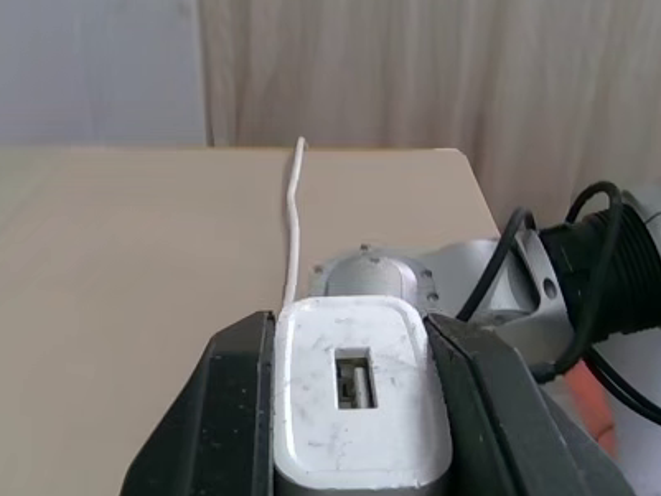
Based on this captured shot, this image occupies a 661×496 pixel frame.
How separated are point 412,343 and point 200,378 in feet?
0.101

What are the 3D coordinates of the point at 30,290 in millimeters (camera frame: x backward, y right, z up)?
(-430, -205, -29)

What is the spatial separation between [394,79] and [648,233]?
121.9 cm

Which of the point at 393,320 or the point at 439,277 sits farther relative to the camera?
the point at 439,277

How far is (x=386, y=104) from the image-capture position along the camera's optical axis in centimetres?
147.0

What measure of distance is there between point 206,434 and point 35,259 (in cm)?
45.4

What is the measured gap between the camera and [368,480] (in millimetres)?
70

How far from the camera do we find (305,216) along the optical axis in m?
0.540

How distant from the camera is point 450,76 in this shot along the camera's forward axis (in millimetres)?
1432

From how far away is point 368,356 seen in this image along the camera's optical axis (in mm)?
89

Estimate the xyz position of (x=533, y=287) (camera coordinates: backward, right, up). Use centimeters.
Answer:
(-28.1, 8.5, -1.7)

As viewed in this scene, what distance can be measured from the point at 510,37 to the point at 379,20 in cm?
26.8

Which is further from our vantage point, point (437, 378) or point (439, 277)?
point (439, 277)

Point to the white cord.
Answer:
(292, 226)

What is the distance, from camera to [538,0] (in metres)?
1.357

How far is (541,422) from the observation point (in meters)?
0.068

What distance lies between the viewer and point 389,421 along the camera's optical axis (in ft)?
0.254

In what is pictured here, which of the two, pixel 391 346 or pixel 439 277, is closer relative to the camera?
pixel 391 346
